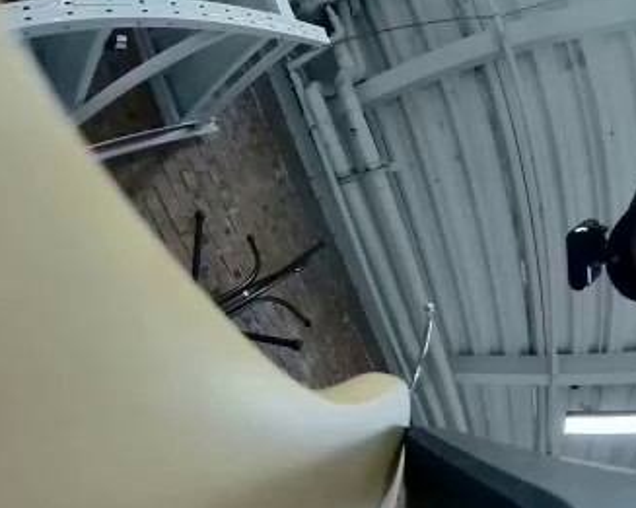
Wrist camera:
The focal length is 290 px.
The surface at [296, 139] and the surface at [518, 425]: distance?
284cm
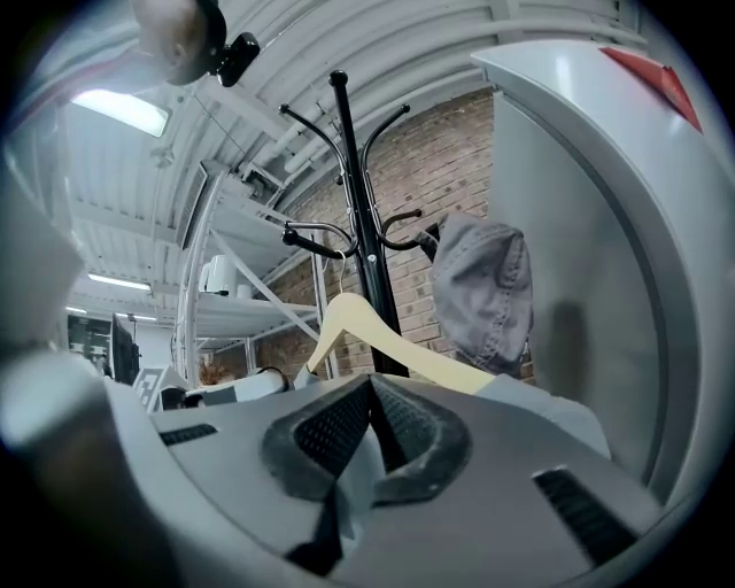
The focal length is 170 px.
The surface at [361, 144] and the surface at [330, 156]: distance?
32cm
